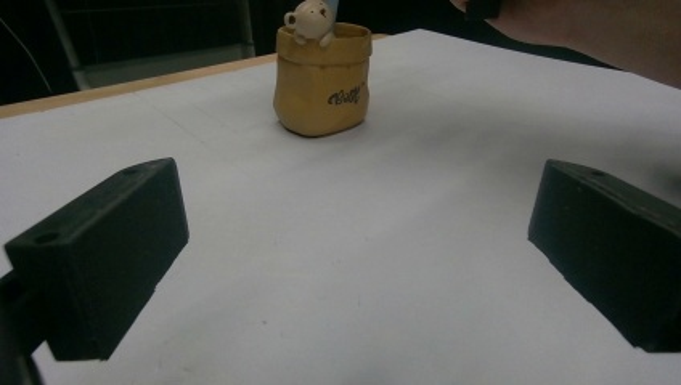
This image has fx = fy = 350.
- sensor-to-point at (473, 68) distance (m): 0.48
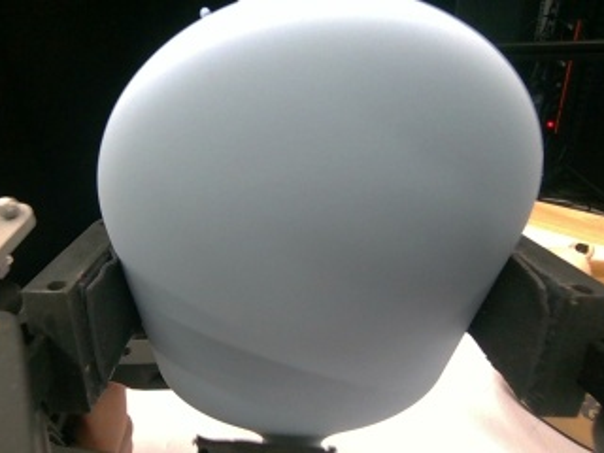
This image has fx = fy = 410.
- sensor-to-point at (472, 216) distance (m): 0.07
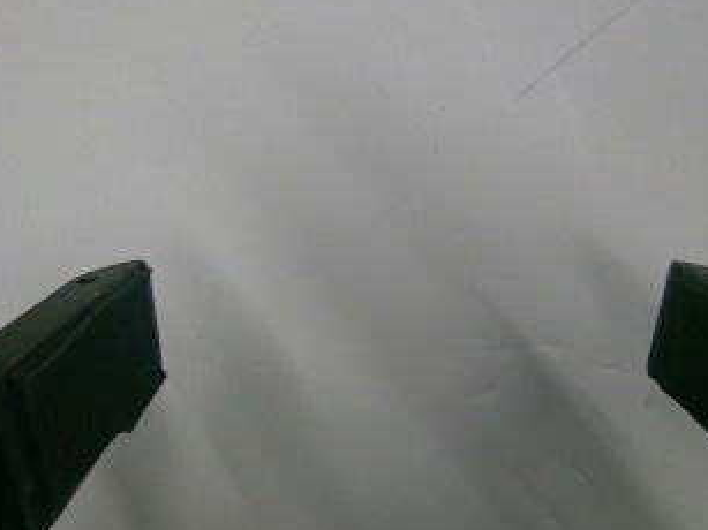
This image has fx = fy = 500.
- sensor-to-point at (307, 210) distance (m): 0.13
